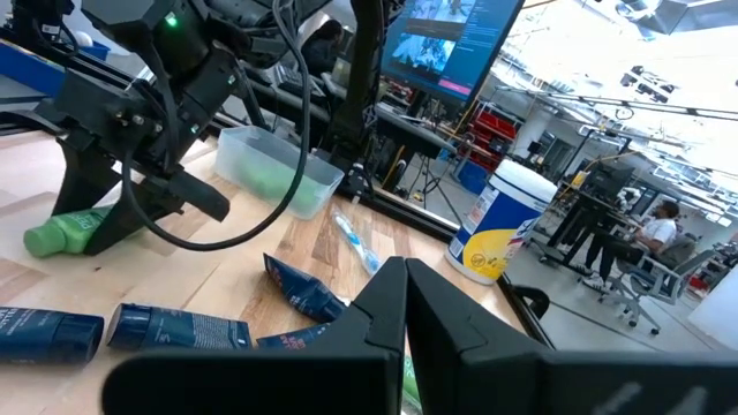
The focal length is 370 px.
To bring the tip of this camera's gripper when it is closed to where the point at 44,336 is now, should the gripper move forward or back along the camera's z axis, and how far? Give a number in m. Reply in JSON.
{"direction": "forward", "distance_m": 0.109}

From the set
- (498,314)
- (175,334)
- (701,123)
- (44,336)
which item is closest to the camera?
(44,336)

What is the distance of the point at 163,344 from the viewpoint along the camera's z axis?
25.2 cm

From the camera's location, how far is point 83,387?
21.9 cm

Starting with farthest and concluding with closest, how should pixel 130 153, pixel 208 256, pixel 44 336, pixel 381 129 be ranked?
pixel 381 129 > pixel 208 256 > pixel 130 153 > pixel 44 336

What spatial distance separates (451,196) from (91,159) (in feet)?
16.787

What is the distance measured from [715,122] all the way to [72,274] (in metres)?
6.045

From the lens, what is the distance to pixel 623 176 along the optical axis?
4.351 m

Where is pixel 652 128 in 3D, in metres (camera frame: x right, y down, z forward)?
(3.639, -1.043, 4.733)

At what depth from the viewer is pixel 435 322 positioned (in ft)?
0.232

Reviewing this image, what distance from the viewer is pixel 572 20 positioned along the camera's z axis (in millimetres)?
4861

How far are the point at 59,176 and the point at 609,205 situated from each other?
5.045m

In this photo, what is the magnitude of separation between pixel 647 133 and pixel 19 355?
6.060 meters

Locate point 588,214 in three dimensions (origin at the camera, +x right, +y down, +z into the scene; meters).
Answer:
(2.665, 0.064, 4.485)

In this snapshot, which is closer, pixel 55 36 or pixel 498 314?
pixel 498 314

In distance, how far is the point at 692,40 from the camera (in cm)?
442.7

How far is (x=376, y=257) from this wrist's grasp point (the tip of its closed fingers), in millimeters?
442

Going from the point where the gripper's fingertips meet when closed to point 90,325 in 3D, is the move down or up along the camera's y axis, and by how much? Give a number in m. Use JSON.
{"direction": "down", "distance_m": 0.054}

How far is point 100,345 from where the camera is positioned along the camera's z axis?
9.79 inches

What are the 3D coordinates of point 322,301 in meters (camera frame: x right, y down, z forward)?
(-0.047, 0.093, 0.377)

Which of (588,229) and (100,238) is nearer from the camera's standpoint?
(100,238)

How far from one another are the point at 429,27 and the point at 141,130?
1142 mm

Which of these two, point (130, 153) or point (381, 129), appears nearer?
point (130, 153)

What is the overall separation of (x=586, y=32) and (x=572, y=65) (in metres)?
0.415

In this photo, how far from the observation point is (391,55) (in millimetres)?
1404

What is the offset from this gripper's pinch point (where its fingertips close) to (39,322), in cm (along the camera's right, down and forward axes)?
(-20.8, 4.9, 11.2)

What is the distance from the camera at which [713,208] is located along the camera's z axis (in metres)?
4.389
